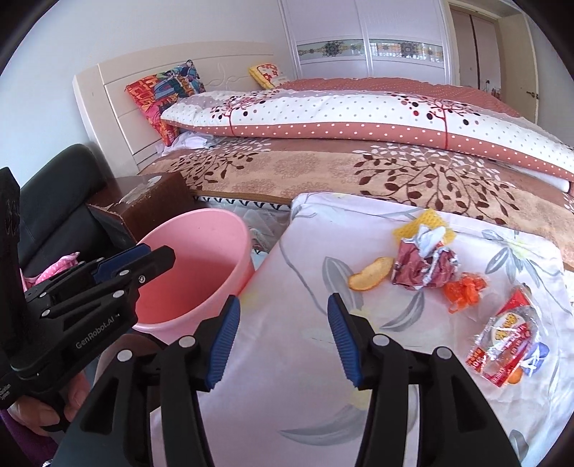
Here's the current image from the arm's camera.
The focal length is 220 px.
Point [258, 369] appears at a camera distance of 18.3 centimeters.
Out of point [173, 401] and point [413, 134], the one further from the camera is point [413, 134].
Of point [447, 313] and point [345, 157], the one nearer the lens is point [447, 313].
